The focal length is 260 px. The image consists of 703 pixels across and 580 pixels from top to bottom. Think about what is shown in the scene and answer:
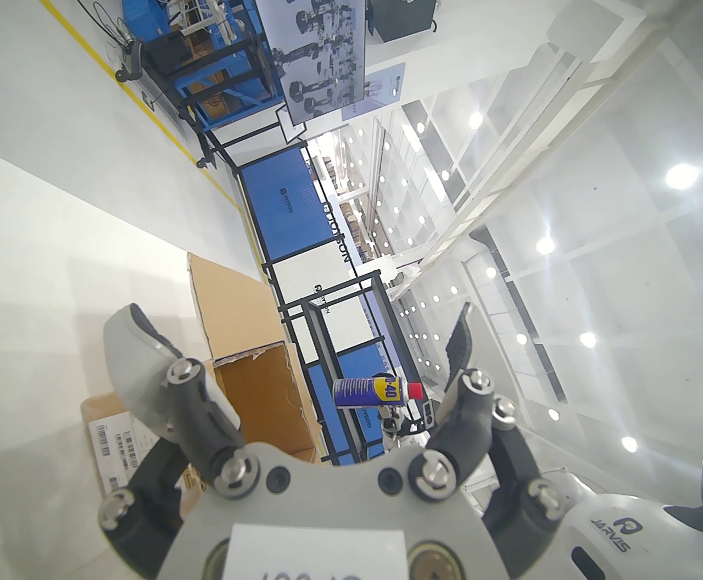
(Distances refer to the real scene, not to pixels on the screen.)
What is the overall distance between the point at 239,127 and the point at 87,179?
263.8 centimetres

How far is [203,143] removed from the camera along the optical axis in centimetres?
280.5

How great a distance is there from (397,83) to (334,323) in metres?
3.253

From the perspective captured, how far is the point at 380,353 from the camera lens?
324.2cm

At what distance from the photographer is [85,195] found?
3.748 feet

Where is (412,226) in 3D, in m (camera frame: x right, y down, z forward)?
(1.626, -1.457, 5.586)

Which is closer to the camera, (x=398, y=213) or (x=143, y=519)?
(x=143, y=519)

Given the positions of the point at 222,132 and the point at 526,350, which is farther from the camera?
the point at 526,350

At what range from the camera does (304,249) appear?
138.93 inches

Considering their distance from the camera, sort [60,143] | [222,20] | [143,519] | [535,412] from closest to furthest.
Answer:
[143,519] → [60,143] → [222,20] → [535,412]

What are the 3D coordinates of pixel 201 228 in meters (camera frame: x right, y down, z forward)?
(-1.151, -0.573, 2.233)

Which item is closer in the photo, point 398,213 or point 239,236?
point 239,236

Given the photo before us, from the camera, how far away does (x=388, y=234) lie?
220.97 inches

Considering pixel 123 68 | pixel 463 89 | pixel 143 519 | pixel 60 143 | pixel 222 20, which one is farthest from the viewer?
pixel 463 89

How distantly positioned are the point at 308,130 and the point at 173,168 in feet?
6.804

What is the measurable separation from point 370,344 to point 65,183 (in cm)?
292.2

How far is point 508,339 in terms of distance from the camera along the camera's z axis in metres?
5.218

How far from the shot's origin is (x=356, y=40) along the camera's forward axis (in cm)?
208.6

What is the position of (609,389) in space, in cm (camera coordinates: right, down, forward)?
(451.7, 155.2, 401.5)

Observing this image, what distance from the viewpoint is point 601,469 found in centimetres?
413.0

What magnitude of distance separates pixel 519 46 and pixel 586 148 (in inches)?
82.08

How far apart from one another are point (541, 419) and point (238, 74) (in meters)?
7.259

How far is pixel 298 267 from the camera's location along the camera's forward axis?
11.517 feet
